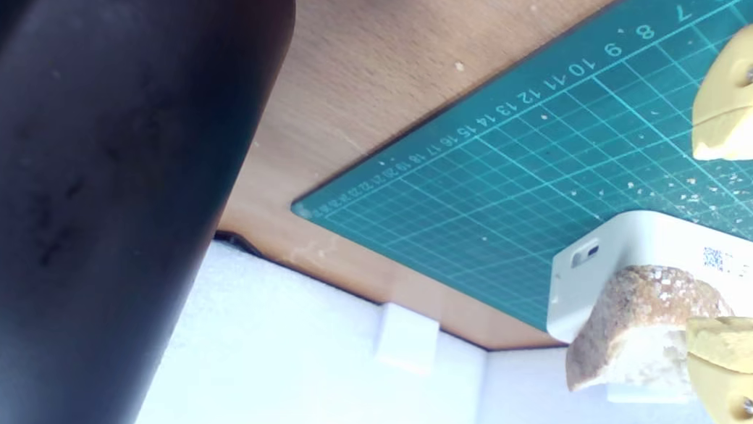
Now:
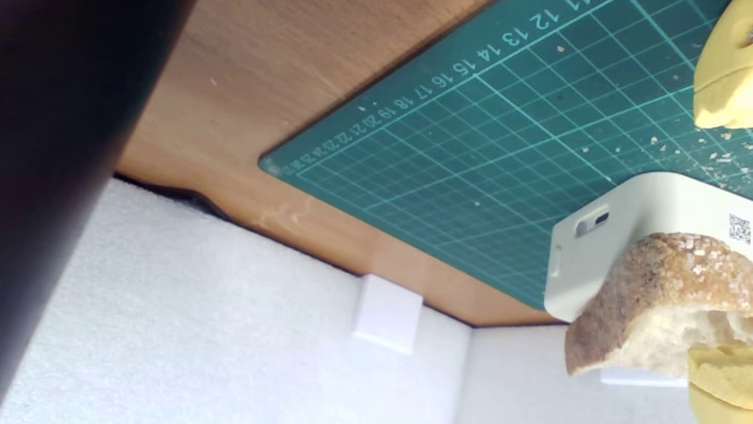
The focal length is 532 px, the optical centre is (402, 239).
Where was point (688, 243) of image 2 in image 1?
[657, 274]
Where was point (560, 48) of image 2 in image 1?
[543, 116]
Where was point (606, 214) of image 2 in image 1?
[596, 247]
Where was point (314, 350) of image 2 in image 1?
[340, 374]
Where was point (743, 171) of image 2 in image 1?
[712, 208]
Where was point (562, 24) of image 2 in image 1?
[543, 99]
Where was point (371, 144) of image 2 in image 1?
[390, 191]
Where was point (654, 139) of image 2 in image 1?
[630, 184]
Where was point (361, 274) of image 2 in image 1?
[381, 302]
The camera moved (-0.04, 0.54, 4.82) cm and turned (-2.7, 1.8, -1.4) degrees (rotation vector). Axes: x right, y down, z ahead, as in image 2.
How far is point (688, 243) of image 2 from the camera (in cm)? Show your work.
Same point in image 1: (657, 274)
Lens distortion: small
Corrected for the turn = (657, 274) rotated by (2.7, -1.8, 1.4) degrees = (636, 254)
Shift in x = 636 − 688 = -52 px
Pixels from centre = 636 − 402 = 234 px
Depth = (focal length × move right − pixels from centre × move ahead) / shift = (532 × (-0.04) − 234 × 4.82) / (-52) = (-21.28 − 1127.88) / (-52) = -1149.16 / (-52) = 22.1 cm
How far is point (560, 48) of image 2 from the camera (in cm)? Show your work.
Same point in image 1: (543, 116)
Lens distortion: small
Corrected for the turn = (543, 116) rotated by (2.7, -1.8, 1.4) degrees = (530, 94)
Shift in y = 94 − 48 = 46 px
Pixels from centre = 94 − 239 = -145 px
Depth = (focal length × move down − pixels from centre × move ahead) / shift = (532 × 0.54 − (-145) × 4.82) / 46 = (287.28 − (-698.9)) / 46 = 986.18 / 46 = 21.4 cm
